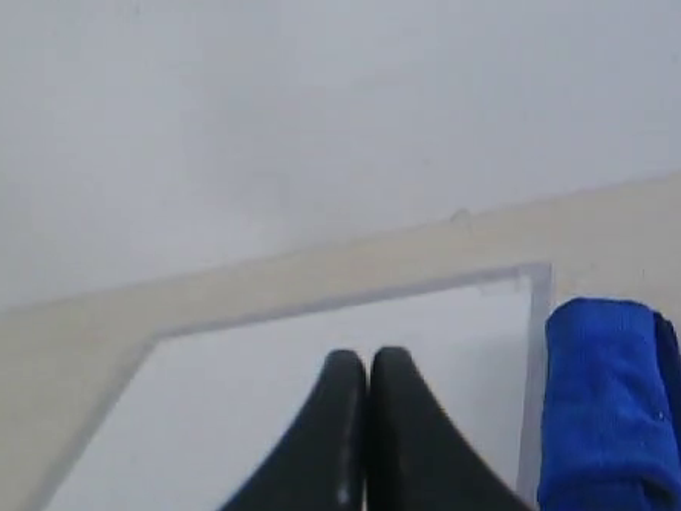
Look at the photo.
The distance of the blue cloth at (619, 418) from the spot at pixel (61, 112) is about sixty centimetres.
From the lens, the whiteboard at (270, 387) is about sixty-two centimetres away.
Of the pair the blue cloth at (619, 418) and the spot at pixel (413, 323), the one farther out is the spot at pixel (413, 323).
Relative to the camera, the spot at pixel (181, 378) sits at a depth of sixty-nine centimetres.
The range offset of the spot at pixel (61, 112) beyond the spot at pixel (181, 11) is ten centimetres.
